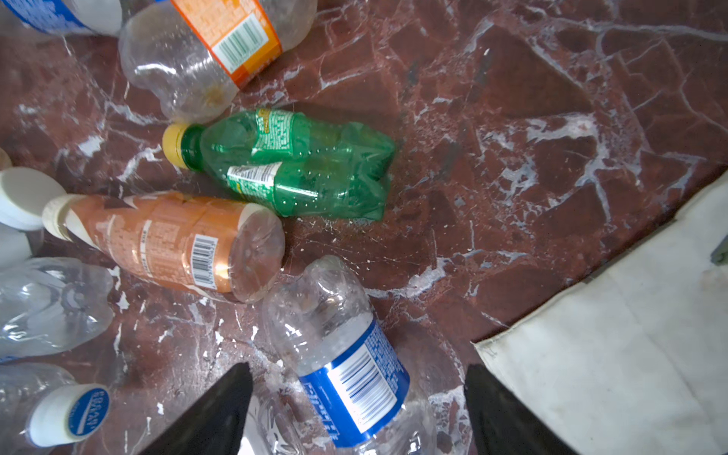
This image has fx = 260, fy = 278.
In image coordinates where y increases downward, which object has the smaller y value: the brown bottle at (169, 240) or the crushed green bottle at (300, 165)?
the crushed green bottle
Right or left: which direction should I push the brown bottle at (169, 240) to widen its gap from the photo's centre line?
left
From the camera's view, which way, right or left, would the brown bottle at (169, 240) need to slide to meet the gripper?
right
